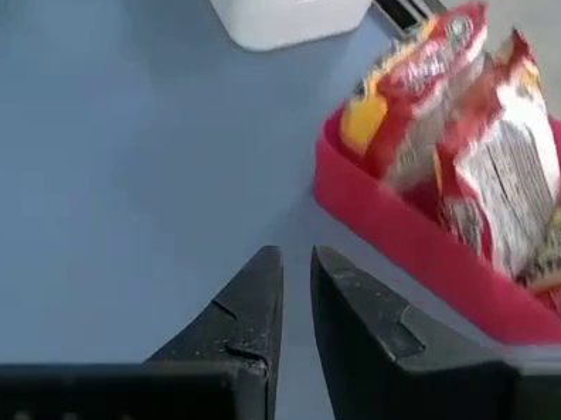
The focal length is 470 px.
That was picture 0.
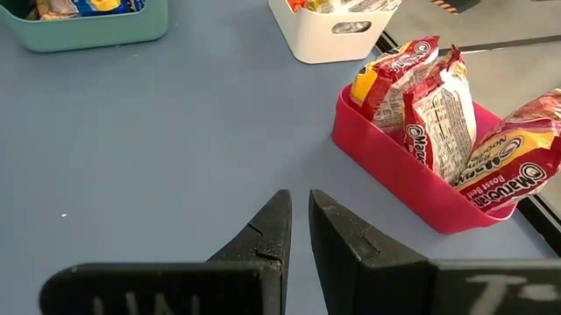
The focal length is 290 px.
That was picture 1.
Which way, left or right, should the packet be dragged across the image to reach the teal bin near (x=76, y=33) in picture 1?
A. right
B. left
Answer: B
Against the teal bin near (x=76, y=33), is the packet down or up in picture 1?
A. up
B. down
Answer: B
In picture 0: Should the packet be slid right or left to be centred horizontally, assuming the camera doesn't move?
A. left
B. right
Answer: A
